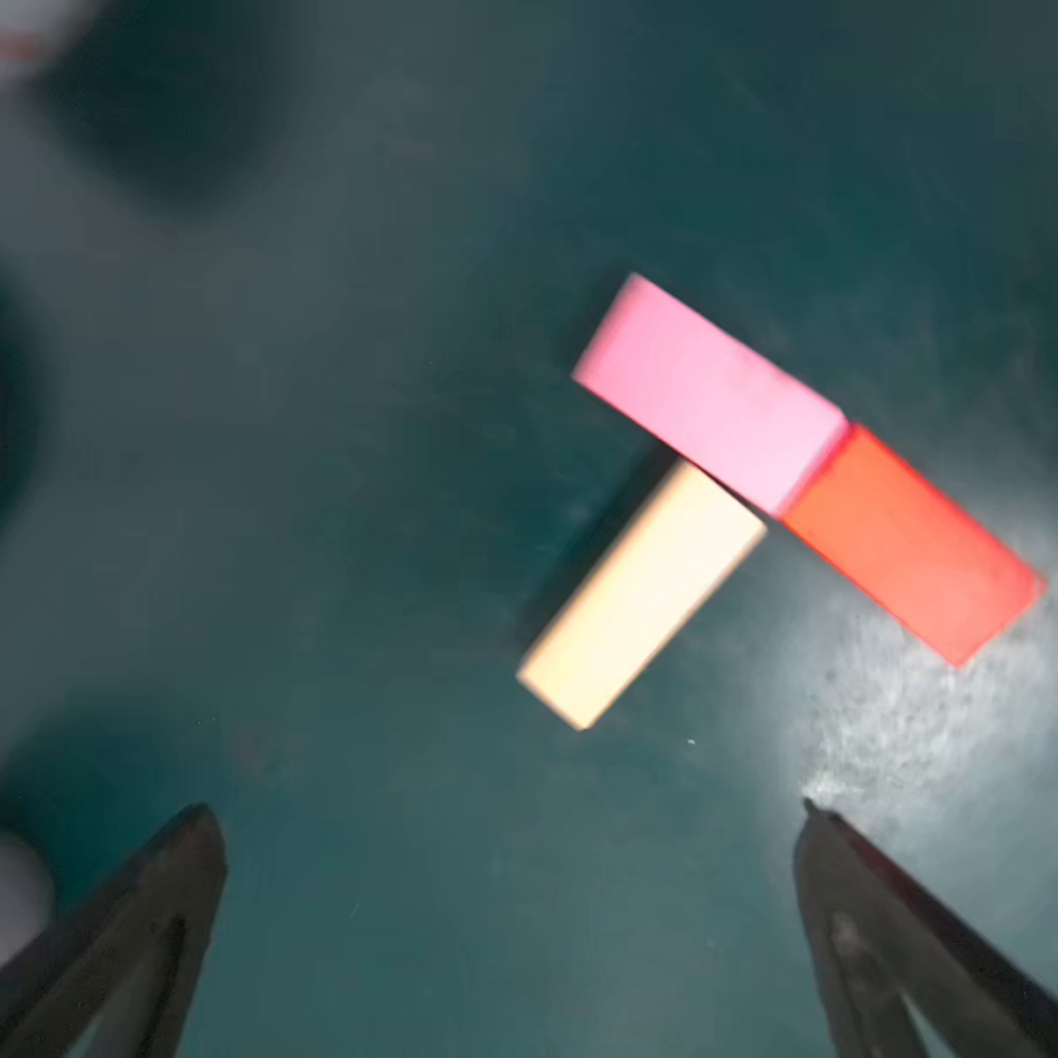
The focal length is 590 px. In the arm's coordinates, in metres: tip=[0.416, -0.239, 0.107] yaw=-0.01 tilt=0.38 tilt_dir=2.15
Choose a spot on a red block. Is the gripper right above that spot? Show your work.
Red block: at (871, 516)
Going straight down, the gripper lands at: (566, 667)
Gap right in the image ~ 0.074 m
Gap up in the image ~ 0.042 m
Image right, in the arm's axes = (cos(yaw), sin(yaw)) = (cos(-0.01), sin(-0.01)) = (1.000, -0.010)
Image up, in the arm's axes = (-sin(yaw), cos(yaw)) = (0.010, 1.000)
Move = gap right * image right + gap up * image up = 0.074 * (1.000, -0.010) + 0.042 * (0.010, 1.000) = (0.074, 0.041) m
Target = tip + move = (0.416, -0.239) + (0.074, 0.041) = (0.490, -0.198) m
Length of the move = sqrt(0.074**2 + 0.041**2) = 0.085 m
Lined up (within 0.02 m)? 0.085 >= 0.02, so no
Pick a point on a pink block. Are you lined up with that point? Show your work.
Pink block: at (754, 428)
Going straight down, the gripper lands at: (566, 667)
Gap right in the image ~ 0.045 m
Gap up in the image ~ 0.062 m
Image right, in the arm's axes = (cos(yaw), sin(yaw)) = (cos(-0.01), sin(-0.01)) = (1.000, -0.010)
Image up, in the arm's axes = (-sin(yaw), cos(yaw)) = (0.010, 1.000)
Move = gap right * image right + gap up * image up = 0.045 * (1.000, -0.010) + 0.062 * (0.010, 1.000) = (0.046, 0.062) m
Target = tip + move = (0.416, -0.239) + (0.046, 0.062) = (0.462, -0.177) m
Length of the move = sqrt(0.046**2 + 0.062**2) = 0.077 m
Lined up (within 0.02 m)? 0.077 >= 0.02, so no
